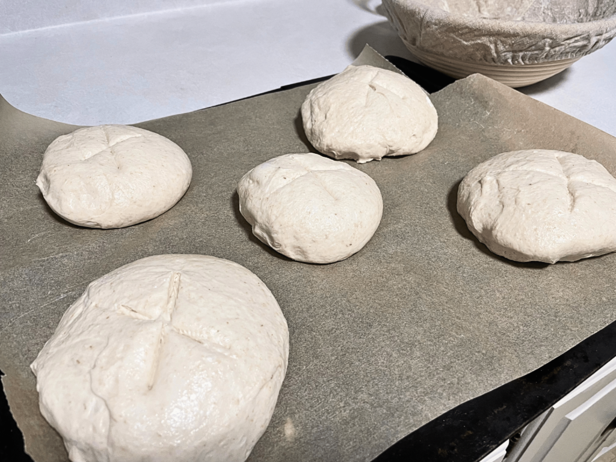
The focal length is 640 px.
What's the distance from my viewpoint to the bread dough at 112,175 in centimeters? No need to be exact.
45 cm.
Compute the real length of the bread dough at 112,175. Answer in centimeters. No need to be exact.
11 cm.
